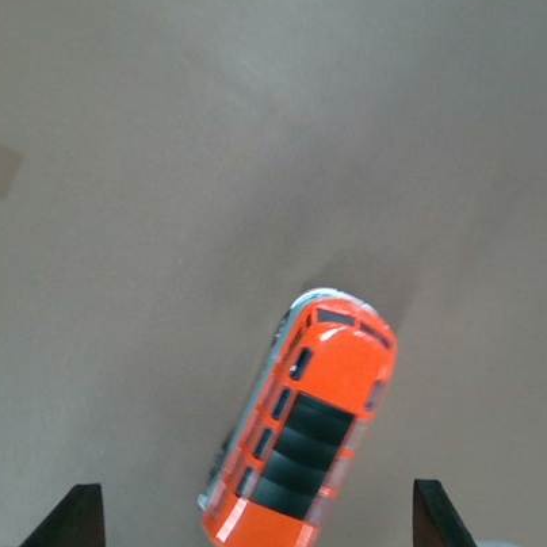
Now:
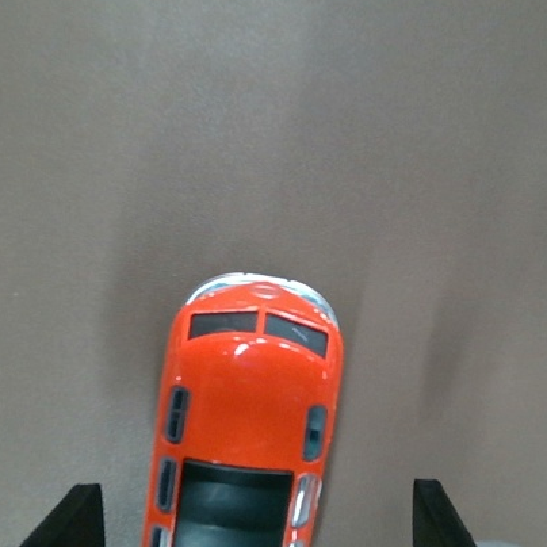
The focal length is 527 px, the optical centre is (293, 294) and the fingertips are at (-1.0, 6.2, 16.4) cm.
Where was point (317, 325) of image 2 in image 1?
[386, 334]
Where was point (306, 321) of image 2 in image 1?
[381, 330]
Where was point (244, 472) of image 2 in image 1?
[330, 407]
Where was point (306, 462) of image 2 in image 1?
[366, 412]
